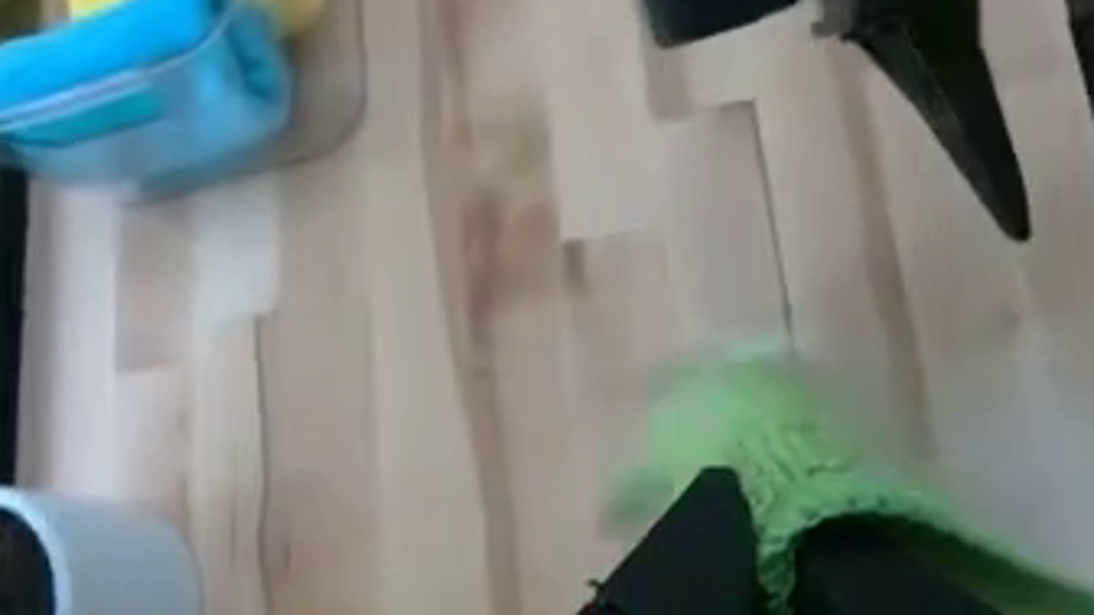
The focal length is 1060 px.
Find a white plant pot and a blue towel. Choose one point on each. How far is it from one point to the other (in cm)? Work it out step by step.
White plant pot: pixel (122, 571), depth ~ 40.1 cm
Blue towel: pixel (122, 115), depth ~ 42.4 cm
Gap in the image plane ~ 17.9 cm
Depth gap = 42.4 - 40.1 = 2.3 cm
Straight-line distance = sqrt(gap in the image plane**2 + depth gap**2) = sqrt(17.9**2 + 2.3**2) = 18.0 cm
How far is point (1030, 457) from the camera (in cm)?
36.8
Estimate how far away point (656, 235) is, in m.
0.426
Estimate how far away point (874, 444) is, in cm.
38.4
